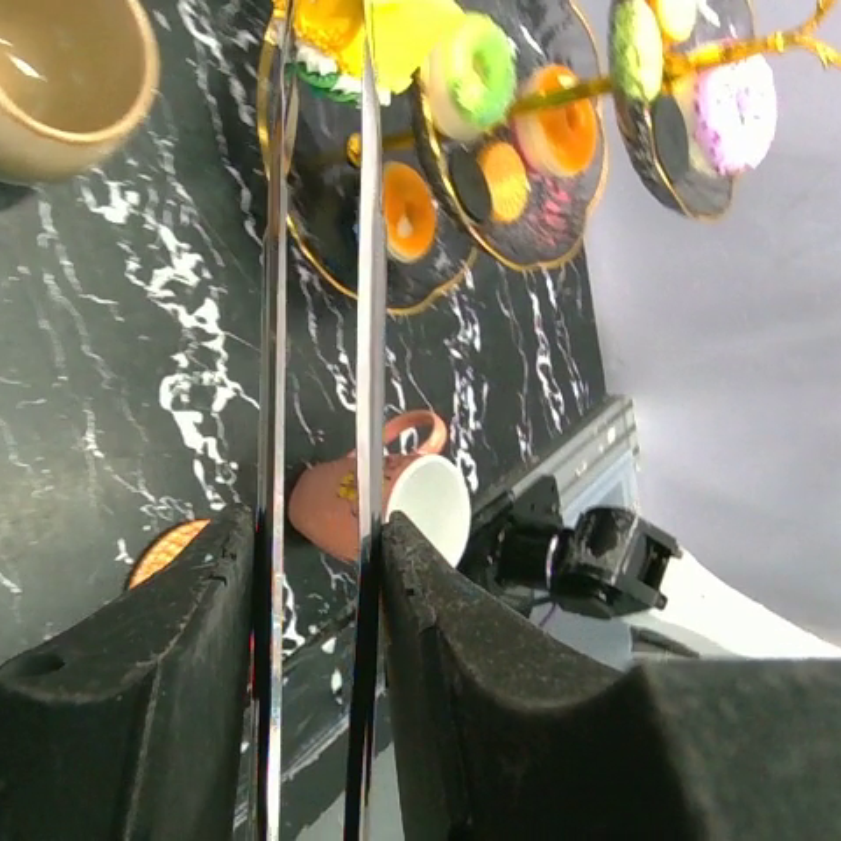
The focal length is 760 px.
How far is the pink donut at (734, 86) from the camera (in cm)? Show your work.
True size ~ 5.5 cm
Edges: (735, 63), (735, 174)
Size in pixels = 174 - 63 = 111 px
Depth = focal length * true size / size in pixels = 760 * 5.5 / 111 = 37.7 cm
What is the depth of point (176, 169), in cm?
44.9
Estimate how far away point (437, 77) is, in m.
0.405
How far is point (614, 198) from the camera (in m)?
0.790
